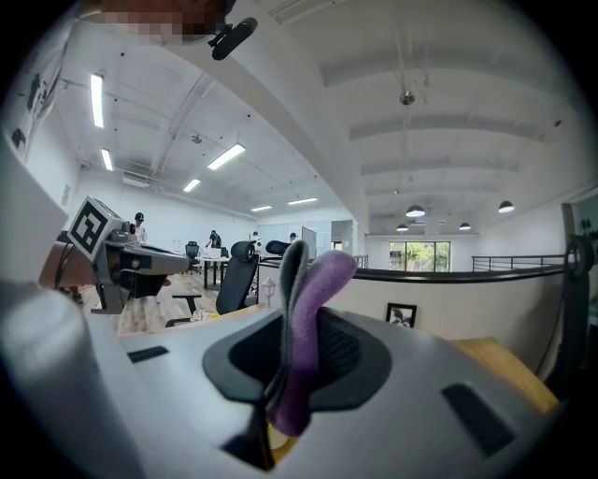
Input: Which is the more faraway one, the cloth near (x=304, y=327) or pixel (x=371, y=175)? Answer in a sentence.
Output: Pixel (x=371, y=175) is more distant.
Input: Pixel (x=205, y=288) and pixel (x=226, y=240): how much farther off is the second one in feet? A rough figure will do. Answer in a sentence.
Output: Pixel (x=226, y=240) is farther by 8ft.
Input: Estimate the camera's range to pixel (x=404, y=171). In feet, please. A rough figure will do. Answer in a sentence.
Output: It's 11ft away.
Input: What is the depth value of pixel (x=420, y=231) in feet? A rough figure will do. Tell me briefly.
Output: 15ft, roughly.
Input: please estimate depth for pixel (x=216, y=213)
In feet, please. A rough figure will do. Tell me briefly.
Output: Looks like 19ft.
